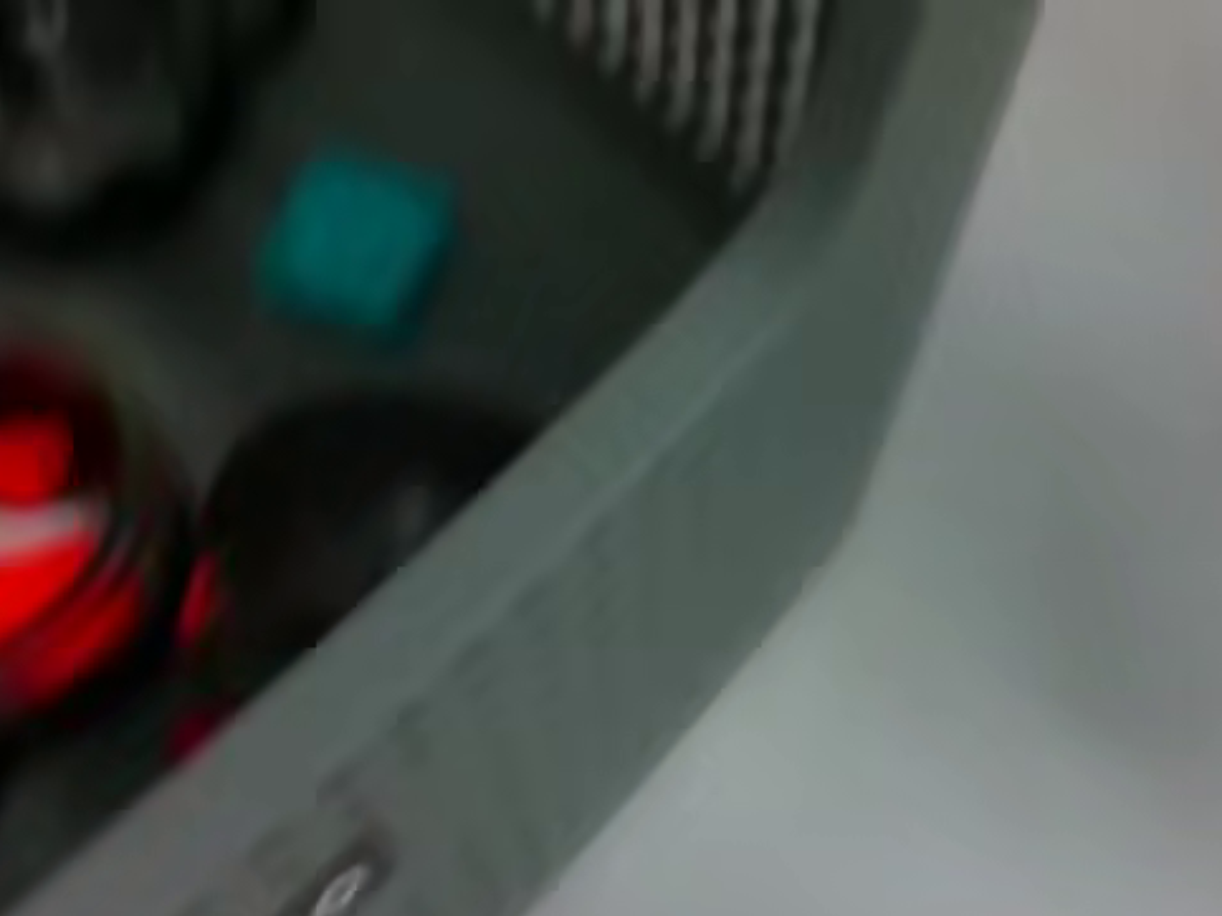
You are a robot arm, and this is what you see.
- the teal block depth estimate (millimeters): 358
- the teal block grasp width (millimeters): 40
